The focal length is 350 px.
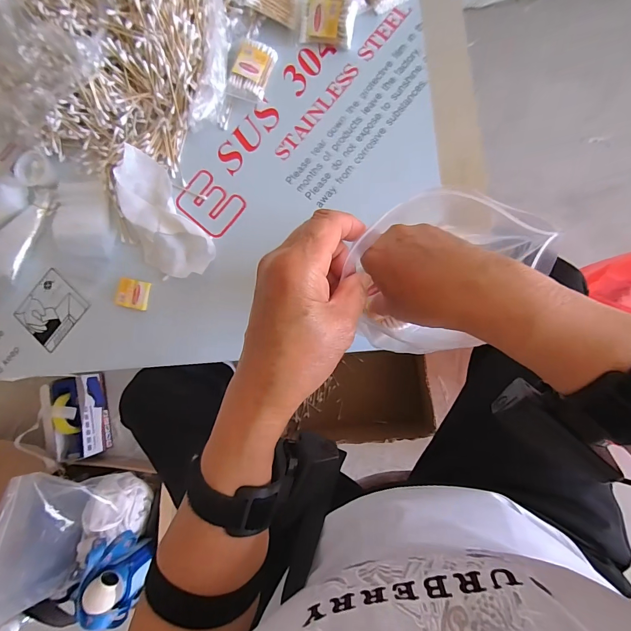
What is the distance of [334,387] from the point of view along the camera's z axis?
89.2 centimetres

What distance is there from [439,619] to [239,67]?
0.611 metres

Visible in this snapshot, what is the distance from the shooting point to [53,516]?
730 mm

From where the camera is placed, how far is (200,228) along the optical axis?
1.603 ft

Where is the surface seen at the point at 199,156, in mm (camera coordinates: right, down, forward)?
(-169, -231, 509)

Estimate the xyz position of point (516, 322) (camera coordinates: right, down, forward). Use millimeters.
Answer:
(110, 4, 191)

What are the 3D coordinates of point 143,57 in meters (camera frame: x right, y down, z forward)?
(-0.223, -0.335, 0.454)

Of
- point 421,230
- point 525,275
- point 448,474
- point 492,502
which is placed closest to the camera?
point 525,275

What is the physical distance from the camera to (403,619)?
0.541ft

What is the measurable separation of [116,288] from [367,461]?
686 mm

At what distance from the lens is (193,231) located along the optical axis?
0.482 m

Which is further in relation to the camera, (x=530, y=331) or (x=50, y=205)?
(x=50, y=205)

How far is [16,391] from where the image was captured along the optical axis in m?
1.056

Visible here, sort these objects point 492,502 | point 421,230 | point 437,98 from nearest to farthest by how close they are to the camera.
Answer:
point 421,230 < point 492,502 < point 437,98

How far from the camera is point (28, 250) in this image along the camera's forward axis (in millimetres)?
520

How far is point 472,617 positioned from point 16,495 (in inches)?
32.91

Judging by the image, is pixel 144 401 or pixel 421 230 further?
pixel 144 401

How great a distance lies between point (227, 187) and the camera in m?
0.502

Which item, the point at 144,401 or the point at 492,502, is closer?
the point at 492,502

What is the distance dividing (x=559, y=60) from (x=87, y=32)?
3.440 ft

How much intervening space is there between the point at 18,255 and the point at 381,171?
21.25 inches

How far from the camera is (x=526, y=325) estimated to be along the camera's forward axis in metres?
0.188

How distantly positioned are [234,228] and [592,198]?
36.25 inches
